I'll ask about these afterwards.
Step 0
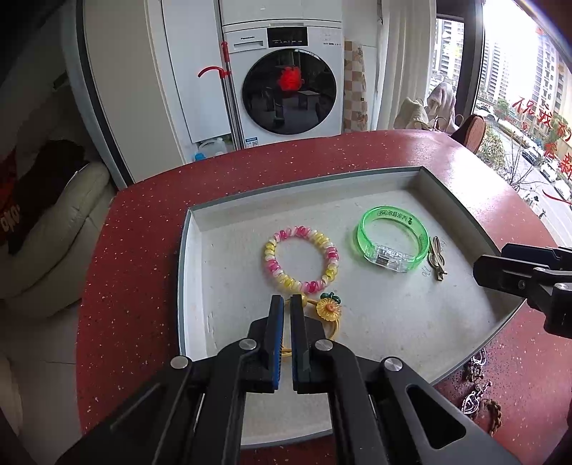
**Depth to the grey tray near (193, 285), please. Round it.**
0.17 meters

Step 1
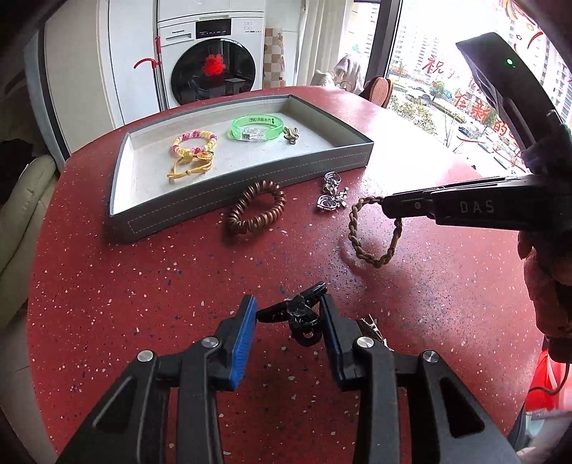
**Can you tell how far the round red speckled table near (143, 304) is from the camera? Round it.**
0.13 meters

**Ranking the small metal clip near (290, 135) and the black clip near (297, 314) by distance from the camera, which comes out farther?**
The small metal clip

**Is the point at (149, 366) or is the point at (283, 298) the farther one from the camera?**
The point at (283, 298)

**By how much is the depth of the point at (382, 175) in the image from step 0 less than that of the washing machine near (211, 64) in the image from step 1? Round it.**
0.60 meters

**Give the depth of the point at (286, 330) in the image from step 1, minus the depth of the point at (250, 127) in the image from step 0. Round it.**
-0.89 meters

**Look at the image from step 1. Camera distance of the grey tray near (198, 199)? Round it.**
0.17 meters

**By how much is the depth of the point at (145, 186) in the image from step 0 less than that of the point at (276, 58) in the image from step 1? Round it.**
0.69 meters

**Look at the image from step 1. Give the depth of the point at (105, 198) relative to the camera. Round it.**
0.19 meters

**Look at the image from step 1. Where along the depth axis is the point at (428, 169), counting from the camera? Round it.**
0.27 meters

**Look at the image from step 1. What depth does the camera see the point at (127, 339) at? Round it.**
0.11 meters

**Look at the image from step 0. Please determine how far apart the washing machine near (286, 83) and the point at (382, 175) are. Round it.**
0.96 meters

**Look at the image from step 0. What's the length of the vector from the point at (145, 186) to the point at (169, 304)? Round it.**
0.26 meters

